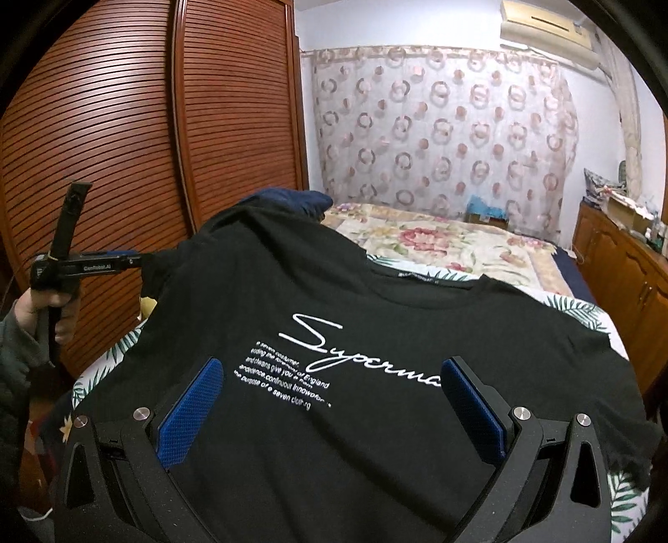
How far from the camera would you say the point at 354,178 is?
6.671 ft

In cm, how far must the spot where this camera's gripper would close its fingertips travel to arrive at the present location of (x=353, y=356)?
13.7

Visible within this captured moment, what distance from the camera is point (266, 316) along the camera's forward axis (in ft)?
1.04

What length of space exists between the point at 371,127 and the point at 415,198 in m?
0.67

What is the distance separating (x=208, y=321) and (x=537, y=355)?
1.304 ft

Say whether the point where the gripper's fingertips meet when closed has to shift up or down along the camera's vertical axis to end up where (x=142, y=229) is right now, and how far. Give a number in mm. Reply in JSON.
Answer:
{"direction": "up", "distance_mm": 219}

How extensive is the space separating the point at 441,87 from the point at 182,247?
1.97 m

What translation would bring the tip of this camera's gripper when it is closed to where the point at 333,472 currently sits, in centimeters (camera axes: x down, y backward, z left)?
(10.3, -2.8, 0.1)

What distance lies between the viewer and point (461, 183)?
1.67 m

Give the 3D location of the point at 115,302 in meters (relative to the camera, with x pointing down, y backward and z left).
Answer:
(0.060, -0.638, 0.723)

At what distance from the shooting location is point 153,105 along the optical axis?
0.55 metres

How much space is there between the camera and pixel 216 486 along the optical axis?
0.458 ft

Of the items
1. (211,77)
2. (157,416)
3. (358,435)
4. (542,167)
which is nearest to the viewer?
(157,416)

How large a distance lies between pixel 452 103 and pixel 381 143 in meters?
0.66

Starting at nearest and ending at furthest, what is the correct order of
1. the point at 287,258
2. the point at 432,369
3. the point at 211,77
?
the point at 432,369
the point at 287,258
the point at 211,77

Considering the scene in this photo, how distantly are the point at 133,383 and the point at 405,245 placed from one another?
3.336 feet

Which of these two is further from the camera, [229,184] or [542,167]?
[542,167]

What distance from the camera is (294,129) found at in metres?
1.21

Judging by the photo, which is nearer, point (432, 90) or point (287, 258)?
point (287, 258)

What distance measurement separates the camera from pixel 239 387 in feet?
0.74

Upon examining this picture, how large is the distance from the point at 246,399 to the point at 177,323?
0.15m

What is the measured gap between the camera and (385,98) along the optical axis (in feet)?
5.17

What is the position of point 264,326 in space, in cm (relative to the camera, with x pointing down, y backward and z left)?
(5.0, -30.4, 8.3)

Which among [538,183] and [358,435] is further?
[538,183]

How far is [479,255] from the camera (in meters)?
0.97

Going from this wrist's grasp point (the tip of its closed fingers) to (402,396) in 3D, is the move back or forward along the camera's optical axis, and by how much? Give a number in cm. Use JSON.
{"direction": "forward", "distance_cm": 8.2}

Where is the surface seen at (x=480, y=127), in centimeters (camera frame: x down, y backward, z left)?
(-112.1, -138.4, -104.6)
